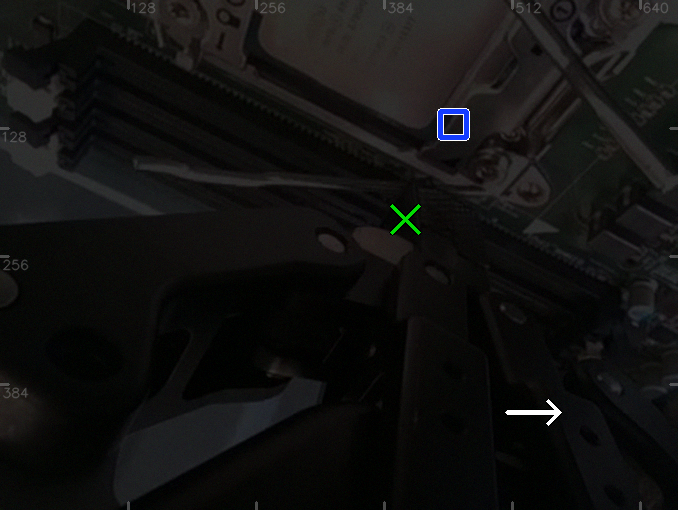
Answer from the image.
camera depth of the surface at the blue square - 0.142 m.
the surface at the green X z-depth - 0.148 m.
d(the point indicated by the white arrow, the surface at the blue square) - 0.069 m.
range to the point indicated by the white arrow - 0.092 m.
